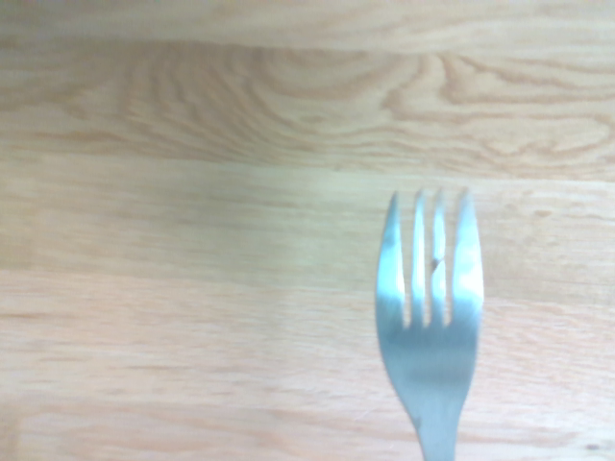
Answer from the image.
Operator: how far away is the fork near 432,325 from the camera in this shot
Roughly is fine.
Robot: 250 mm
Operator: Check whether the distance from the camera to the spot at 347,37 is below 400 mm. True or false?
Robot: true
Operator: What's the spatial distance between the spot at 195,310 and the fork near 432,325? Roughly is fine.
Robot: 102 mm
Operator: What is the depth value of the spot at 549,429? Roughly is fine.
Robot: 248 mm
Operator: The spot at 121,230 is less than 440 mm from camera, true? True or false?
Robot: true
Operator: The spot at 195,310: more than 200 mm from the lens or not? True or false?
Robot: true
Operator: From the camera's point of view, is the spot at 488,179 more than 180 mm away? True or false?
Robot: true
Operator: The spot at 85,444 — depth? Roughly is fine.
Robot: 251 mm
